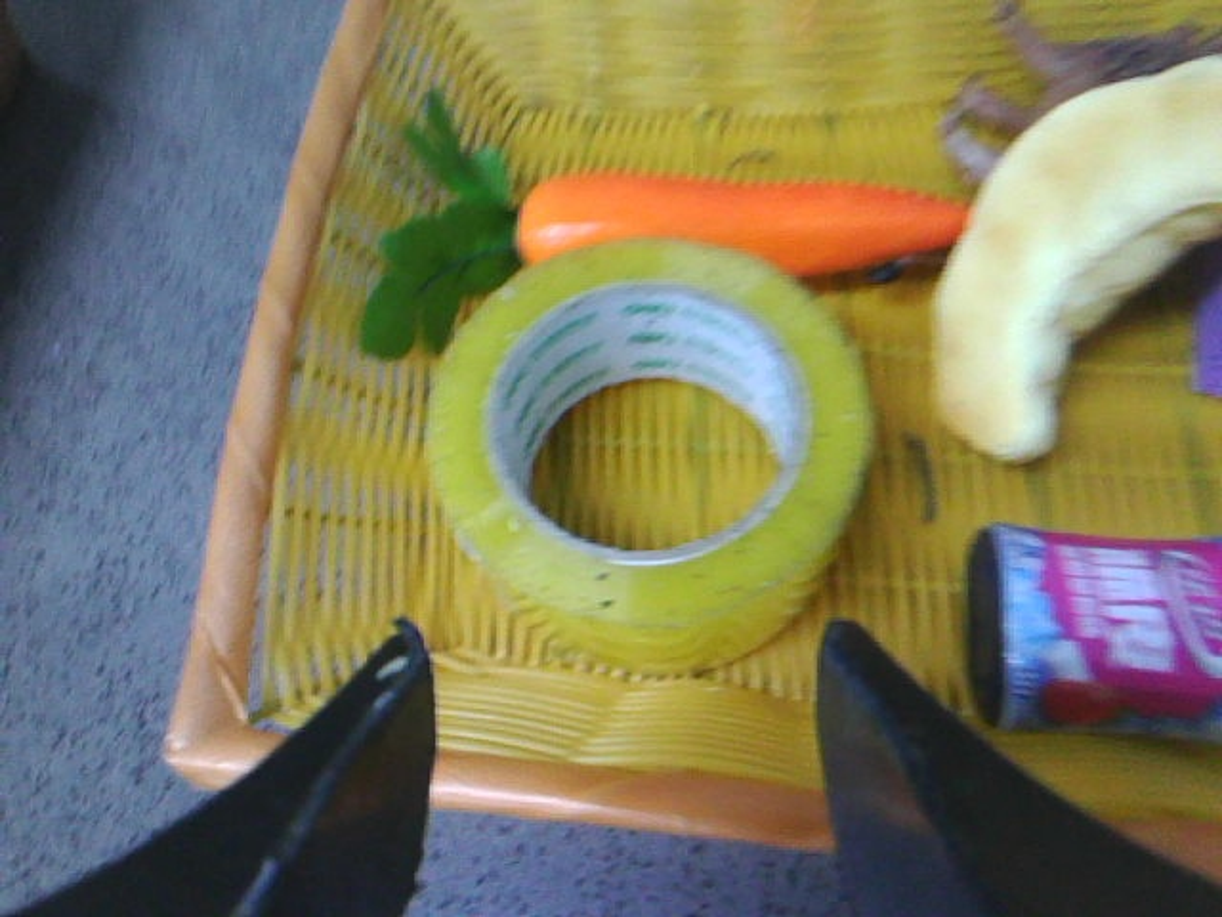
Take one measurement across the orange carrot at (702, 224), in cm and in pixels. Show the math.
Real size ≈ 13.4 cm
Edge pixels: (518, 218), (959, 234)
Apparent size = sqrt((959 - 518)^2 + (234 - 218)^2) = 441 px
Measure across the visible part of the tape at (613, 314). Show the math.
Real size ≈ 11.3 cm
Edge pixels: (457, 337), (833, 548)
Apparent size = sqrt((833 - 457)^2 + (548 - 337)^2) = 431 px
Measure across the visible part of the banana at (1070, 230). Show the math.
Real size ≈ 5.2 cm
Edge pixels: (994, 170), (1141, 286)
Apparent size = sqrt((1141 - 994)^2 + (286 - 170)^2) = 187 px
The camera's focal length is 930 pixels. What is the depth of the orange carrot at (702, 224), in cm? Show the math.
Depth = focal length * real size / apparent size = 930 * 13.4 / 441 = 28.3 cm
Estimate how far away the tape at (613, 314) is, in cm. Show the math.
Depth = focal length * real size / apparent size = 930 * 11.3 / 431 = 24.4 cm
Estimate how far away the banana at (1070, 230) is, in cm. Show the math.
Depth = focal length * real size / apparent size = 930 * 5.2 / 187 = 25.9 cm
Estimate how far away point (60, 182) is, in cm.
38.0
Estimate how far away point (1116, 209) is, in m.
0.240
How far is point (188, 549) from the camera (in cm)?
29.7
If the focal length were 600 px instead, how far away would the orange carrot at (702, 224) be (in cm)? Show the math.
Depth = focal length * real size / apparent size = 600 * 13.4 / 441 = 18.2 cm
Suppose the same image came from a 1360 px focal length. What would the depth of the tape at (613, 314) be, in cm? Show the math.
Depth = focal length * real size / apparent size = 1360 * 11.3 / 431 = 35.7 cm
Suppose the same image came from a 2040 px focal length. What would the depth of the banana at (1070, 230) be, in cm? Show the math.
Depth = focal length * real size / apparent size = 2040 * 5.2 / 187 = 56.7 cm
